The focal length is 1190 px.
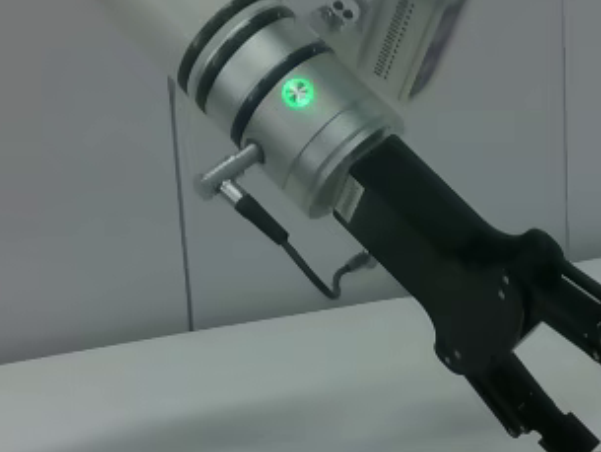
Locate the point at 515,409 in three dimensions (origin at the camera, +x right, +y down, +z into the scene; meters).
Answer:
(0.098, 0.084, 0.542)

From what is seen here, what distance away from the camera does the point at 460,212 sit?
54.3 centimetres

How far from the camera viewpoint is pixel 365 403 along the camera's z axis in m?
0.688

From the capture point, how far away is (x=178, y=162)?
0.925 meters

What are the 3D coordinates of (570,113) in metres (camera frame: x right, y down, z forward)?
(0.249, -0.104, 1.109)

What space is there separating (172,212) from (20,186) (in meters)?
0.120

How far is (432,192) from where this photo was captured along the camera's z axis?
545mm

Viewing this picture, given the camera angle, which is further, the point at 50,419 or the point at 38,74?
the point at 38,74

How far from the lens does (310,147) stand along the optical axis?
54.7 cm

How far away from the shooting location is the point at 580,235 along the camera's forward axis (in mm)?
1131

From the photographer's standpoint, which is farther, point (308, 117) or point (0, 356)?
point (0, 356)

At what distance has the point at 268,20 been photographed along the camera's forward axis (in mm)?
564

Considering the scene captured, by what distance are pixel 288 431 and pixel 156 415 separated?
9.2cm

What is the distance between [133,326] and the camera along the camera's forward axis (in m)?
0.919

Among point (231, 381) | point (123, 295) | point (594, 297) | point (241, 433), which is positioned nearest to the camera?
point (594, 297)

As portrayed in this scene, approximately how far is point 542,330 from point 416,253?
0.319 m

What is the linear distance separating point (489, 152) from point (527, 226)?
8.2 centimetres

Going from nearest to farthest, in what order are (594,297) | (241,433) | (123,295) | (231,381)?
(594,297) < (241,433) < (231,381) < (123,295)

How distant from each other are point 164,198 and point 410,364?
25.6 centimetres

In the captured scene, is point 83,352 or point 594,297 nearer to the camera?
point 594,297

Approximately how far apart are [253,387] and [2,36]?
316mm

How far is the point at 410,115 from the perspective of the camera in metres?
1.025

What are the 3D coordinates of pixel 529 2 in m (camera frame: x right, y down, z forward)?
(0.203, -0.197, 1.071)
